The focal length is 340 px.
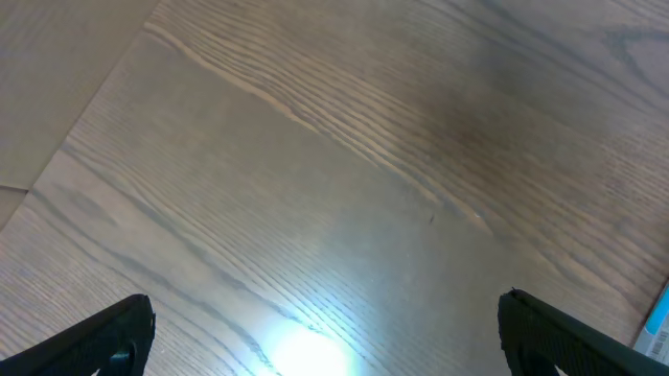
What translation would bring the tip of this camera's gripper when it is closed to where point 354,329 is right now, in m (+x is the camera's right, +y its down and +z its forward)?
(0.020, 0.114, 0.260)

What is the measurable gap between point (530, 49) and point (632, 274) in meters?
0.25

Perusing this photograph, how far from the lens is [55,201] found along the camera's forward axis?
17.04 inches

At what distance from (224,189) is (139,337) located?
32.4 centimetres

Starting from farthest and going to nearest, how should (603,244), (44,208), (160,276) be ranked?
(44,208), (160,276), (603,244)

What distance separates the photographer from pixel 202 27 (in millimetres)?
436

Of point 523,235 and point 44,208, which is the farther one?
point 44,208

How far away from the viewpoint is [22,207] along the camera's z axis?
1.441 ft

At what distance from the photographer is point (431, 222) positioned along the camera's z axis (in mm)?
359

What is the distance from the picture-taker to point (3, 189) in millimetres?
422

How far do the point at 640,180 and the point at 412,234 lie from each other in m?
0.23

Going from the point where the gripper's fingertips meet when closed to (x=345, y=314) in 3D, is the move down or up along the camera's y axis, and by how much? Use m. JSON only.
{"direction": "down", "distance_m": 0.100}

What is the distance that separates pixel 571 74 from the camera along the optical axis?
35.8 centimetres

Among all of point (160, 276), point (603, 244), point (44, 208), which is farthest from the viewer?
point (44, 208)

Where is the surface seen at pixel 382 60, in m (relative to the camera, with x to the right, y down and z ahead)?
(0.053, -0.150, 0.393)

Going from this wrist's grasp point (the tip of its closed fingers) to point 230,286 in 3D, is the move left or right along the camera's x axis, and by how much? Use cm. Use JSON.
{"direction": "left", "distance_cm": 11.9}

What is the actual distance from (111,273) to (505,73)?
0.51 metres

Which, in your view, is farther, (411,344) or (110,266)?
(110,266)

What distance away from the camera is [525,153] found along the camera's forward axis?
355 millimetres

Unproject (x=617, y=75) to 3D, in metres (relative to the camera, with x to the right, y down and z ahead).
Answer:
(0.293, -0.118, 0.351)

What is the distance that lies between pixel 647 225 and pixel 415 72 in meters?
0.28

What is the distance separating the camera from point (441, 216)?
35.9 cm

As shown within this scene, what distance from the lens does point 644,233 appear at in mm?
327

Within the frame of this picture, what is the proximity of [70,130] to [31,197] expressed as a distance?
0.331 ft

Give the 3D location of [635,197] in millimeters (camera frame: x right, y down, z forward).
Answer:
(296, 9, 333)

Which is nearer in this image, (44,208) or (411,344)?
(411,344)

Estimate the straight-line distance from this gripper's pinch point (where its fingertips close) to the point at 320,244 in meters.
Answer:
0.28
